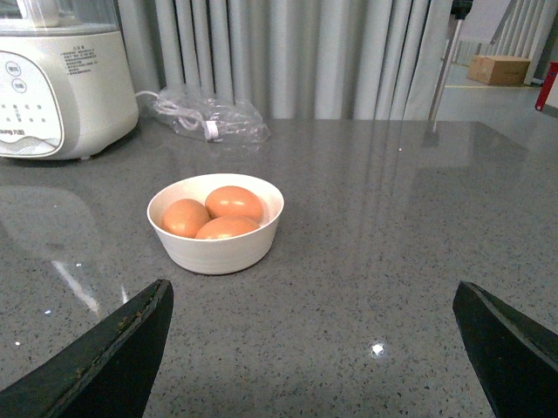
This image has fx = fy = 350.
Query: Determine the axial distance between the fingertips and the bowl at 214,252.
a) 14.2 centimeters b) 26.1 centimeters
Result: a
Query: left or right for the topmost egg at 234,203
a) left b) right
Result: a
Query: Along the tool's pointing axis, how far past the tip is the topmost egg at 234,203?
a) 94.6 centimeters b) 10.2 centimeters c) 45.0 centimeters d) 21.4 centimeters
Result: d
Query: Which side of the fingers is the bowl at 214,252 on, and how far over?
a) right 5.9 centimeters b) left 5.9 centimeters
Result: b
